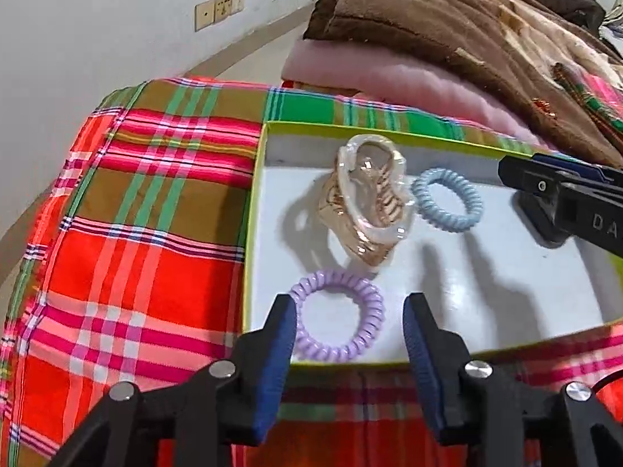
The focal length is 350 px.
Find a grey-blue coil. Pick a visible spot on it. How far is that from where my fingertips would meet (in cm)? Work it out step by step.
Where the fingertips would meet: pixel (346, 304), depth ≈ 13.1 cm
Grey-blue coil: pixel (442, 219), depth ≈ 22.9 cm
Forward = object depth − fingertip depth = 22.9 − 13.1 = 9.8 cm
Right of the fingertips ≈ 6.4 cm
Down from the fingertips ≈ -3.2 cm
Total distance = √(forward² + right² + down²) = √(9.8² + 6.4² + (-3.2)²) = 12.1 cm
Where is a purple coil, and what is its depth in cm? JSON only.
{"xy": [364, 293], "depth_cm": 18.3}
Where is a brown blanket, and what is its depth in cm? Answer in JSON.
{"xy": [464, 18], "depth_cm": 48.1}
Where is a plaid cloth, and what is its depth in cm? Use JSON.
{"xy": [129, 280], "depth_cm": 15.8}
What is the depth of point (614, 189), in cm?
12.0
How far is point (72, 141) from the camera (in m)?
0.641
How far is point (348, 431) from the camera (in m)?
0.143
